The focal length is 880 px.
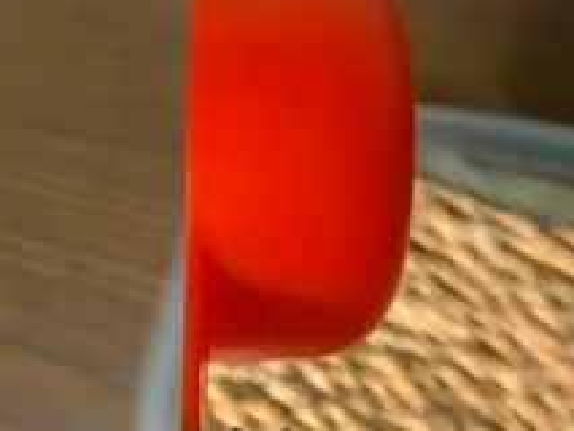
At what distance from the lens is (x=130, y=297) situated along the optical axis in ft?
0.946

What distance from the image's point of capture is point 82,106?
0.308 metres

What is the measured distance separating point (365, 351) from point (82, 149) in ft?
0.460

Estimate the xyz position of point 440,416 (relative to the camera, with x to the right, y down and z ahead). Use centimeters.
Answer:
(3.5, 4.7, 20.9)

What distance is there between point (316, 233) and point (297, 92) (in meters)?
0.016

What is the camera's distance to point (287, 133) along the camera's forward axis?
0.326ft

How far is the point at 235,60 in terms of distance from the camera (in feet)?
0.330

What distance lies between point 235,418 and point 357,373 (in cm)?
3.1

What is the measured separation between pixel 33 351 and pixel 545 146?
0.180 m

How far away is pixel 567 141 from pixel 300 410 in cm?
8.7

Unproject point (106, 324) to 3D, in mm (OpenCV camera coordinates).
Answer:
(-61, 37, 288)

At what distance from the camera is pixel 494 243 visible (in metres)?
0.220

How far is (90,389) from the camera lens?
0.284 meters

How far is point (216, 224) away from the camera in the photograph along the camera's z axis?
0.096 metres

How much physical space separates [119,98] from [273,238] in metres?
0.219

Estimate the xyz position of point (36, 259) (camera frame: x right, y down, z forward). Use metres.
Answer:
(-0.088, 0.016, 0.298)

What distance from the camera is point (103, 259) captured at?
29.3cm

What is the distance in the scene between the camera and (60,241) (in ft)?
0.978
